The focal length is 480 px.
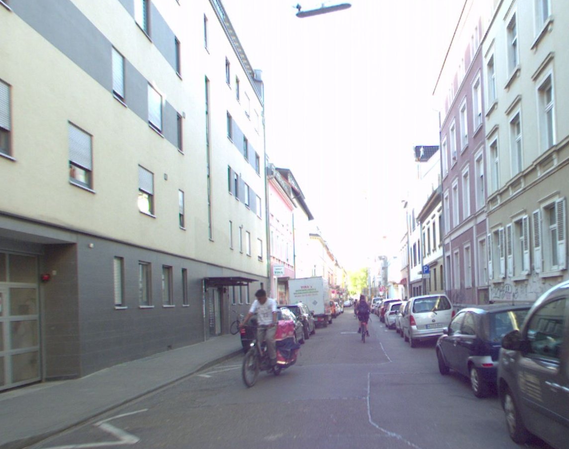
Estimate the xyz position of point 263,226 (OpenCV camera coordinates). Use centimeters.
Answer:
(-123, 25, 3460)

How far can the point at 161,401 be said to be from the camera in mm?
8413

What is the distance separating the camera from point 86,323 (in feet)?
39.7

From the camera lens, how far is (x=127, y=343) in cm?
1391

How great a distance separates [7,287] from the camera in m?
11.0

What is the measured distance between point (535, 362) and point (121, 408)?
6.71m

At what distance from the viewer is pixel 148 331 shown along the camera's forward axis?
15.3 meters

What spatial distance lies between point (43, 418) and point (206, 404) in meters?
2.31

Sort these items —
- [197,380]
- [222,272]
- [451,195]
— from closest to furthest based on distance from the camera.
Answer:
1. [197,380]
2. [222,272]
3. [451,195]

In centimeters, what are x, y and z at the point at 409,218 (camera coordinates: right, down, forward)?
(1315, -59, 4937)

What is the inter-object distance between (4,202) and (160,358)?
619cm

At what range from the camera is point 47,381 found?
11678 mm

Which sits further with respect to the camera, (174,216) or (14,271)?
(174,216)

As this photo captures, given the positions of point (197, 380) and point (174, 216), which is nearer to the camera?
point (197, 380)

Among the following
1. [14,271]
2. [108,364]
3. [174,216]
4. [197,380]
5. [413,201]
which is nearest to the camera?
[197,380]

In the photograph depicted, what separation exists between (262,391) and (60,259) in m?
6.37

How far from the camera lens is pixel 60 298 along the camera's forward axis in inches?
472

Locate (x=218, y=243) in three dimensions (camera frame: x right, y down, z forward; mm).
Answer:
(-2922, 944, 23536)

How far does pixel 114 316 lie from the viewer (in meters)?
13.4

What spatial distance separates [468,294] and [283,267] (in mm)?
16556

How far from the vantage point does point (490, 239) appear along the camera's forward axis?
1844 centimetres

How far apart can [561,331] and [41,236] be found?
34.0 ft
